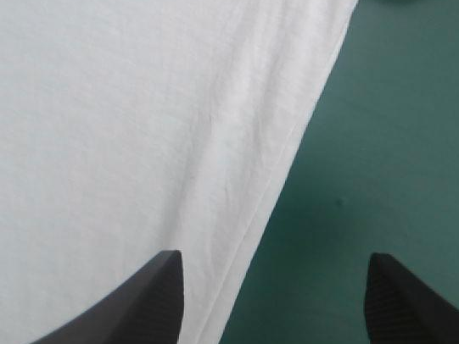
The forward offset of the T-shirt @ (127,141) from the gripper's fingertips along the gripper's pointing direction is 10.6 cm.
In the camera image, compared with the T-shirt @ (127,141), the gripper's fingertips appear lower.
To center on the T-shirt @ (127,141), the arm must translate left.
